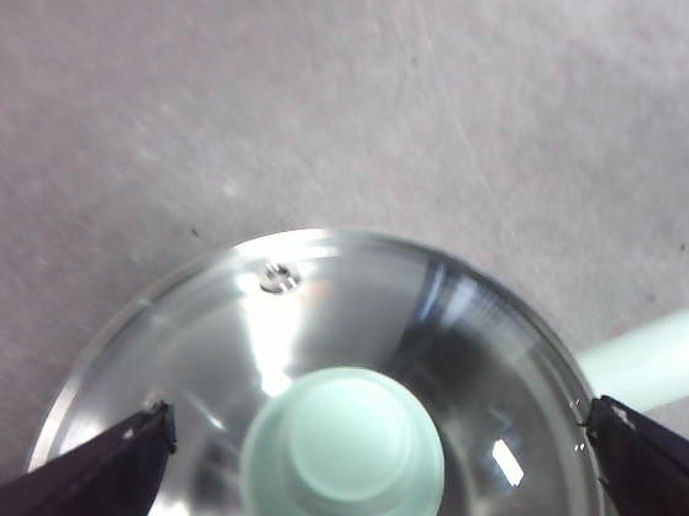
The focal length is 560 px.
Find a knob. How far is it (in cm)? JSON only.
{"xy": [343, 467], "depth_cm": 11.6}
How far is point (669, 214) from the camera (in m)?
0.401
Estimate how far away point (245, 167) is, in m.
0.379
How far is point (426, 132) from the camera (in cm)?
41.3
